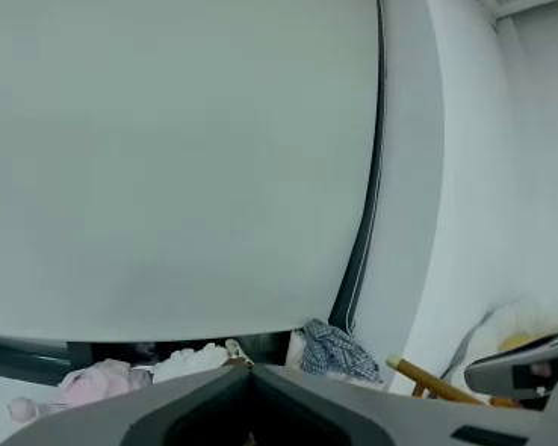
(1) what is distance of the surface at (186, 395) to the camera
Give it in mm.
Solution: 65 millimetres.
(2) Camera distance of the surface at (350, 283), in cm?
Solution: 82.4 centimetres.
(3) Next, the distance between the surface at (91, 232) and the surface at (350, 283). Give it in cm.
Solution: 83.1 centimetres.
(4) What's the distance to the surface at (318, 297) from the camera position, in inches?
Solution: 31.1 inches.
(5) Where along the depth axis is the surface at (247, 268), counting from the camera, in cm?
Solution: 63.3 centimetres.
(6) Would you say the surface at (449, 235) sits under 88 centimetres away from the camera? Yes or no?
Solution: Yes.
